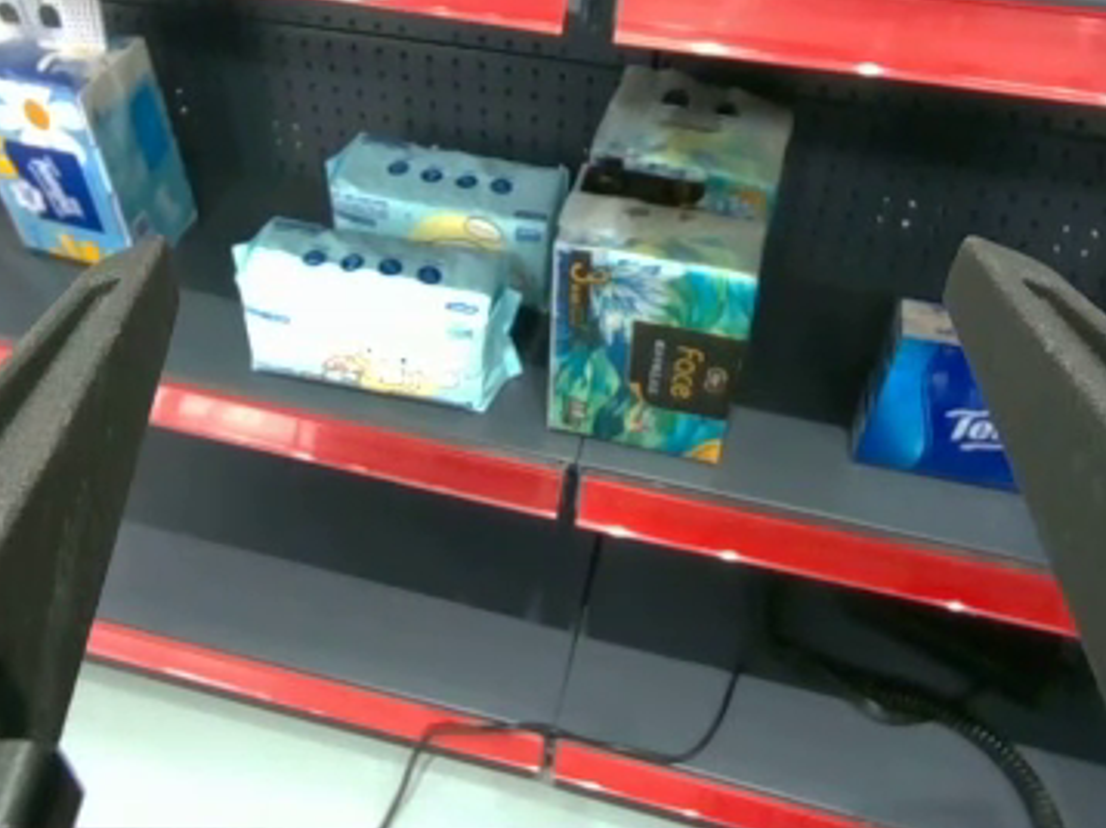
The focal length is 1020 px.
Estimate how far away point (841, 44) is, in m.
0.46
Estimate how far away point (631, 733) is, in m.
0.94
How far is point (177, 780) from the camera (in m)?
0.99
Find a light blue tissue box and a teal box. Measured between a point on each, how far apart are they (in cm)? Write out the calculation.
Light blue tissue box: at (381, 313), depth ≈ 72.8 cm
Teal box: at (57, 106), depth ≈ 76.6 cm
Gap in the image plane ≈ 29.6 cm
Depth gap = 76.6 − 72.8 = 3.8 cm
Distance = √(gap in the image plane² + depth gap²) = √(29.6² + 3.8²) = 29.8 cm
